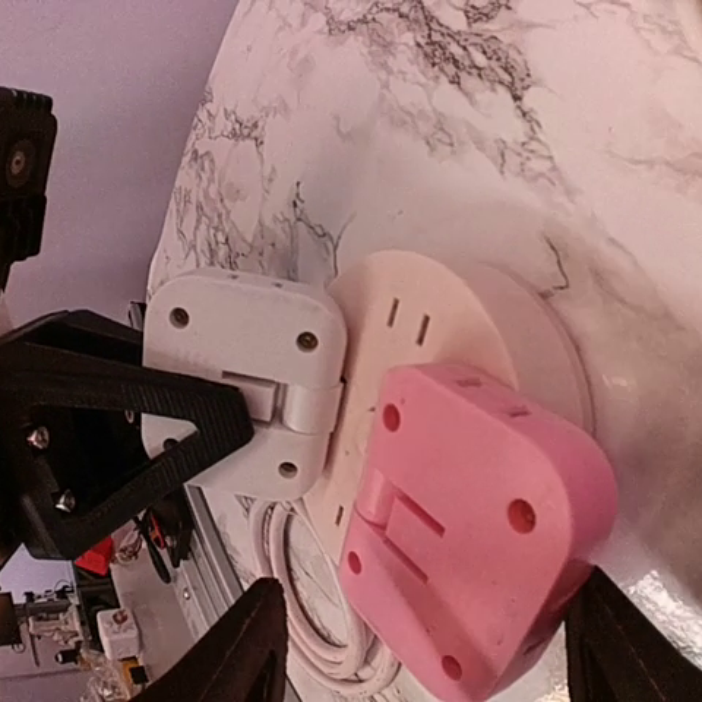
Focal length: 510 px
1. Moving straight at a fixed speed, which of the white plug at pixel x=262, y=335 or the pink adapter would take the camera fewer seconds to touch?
The pink adapter.
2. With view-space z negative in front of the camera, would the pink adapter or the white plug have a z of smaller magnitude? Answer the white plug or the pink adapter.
The pink adapter.
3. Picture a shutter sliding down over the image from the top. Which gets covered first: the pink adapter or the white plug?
The white plug.
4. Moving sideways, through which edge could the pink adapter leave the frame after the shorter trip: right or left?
Right.
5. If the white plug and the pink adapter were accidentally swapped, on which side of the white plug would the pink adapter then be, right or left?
Left.
